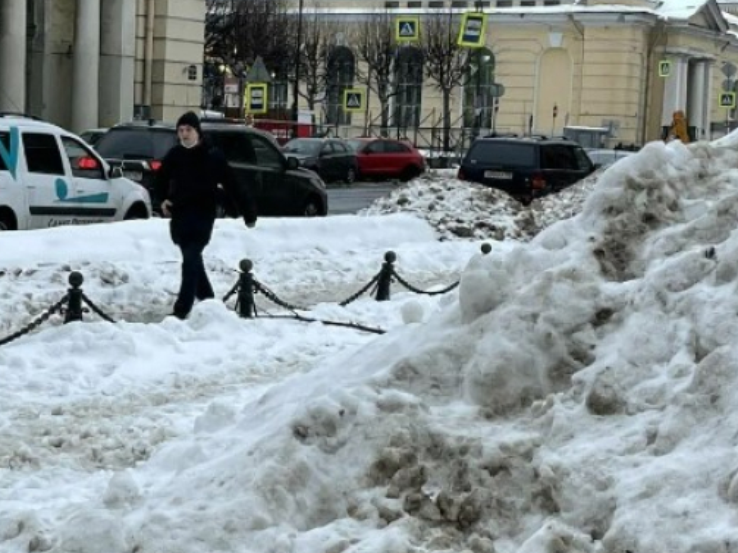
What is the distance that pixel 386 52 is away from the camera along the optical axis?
2793 inches

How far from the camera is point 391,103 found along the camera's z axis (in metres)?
74.9

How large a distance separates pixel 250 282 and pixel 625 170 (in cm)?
587

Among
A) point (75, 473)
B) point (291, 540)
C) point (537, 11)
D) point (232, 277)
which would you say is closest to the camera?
point (291, 540)

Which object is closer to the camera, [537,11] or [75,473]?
[75,473]

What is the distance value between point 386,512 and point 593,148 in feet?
185

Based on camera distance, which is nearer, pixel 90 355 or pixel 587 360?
pixel 587 360

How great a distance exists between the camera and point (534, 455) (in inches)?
277

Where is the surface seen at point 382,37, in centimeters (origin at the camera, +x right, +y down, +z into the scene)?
(47, -946, 7162)

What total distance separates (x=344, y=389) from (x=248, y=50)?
59.1 meters

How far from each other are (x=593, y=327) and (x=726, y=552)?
1903mm

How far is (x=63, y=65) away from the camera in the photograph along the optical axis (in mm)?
46598

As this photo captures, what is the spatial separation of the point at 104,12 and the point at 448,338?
133 feet

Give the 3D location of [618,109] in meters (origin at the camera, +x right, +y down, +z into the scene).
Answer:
(9.85, -6.75, 74.62)

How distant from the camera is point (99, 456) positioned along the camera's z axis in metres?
8.88

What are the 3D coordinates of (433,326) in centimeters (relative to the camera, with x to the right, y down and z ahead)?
(28, 22, 822)

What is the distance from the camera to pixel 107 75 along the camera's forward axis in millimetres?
47143

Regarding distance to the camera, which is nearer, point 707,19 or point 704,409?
point 704,409

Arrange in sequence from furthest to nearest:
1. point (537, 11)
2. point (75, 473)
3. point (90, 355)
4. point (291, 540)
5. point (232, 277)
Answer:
1. point (537, 11)
2. point (232, 277)
3. point (90, 355)
4. point (75, 473)
5. point (291, 540)

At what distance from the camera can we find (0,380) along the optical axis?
1089cm

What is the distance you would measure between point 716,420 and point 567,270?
4.80 ft

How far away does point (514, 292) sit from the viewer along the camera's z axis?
26.7 ft

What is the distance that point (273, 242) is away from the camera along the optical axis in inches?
796
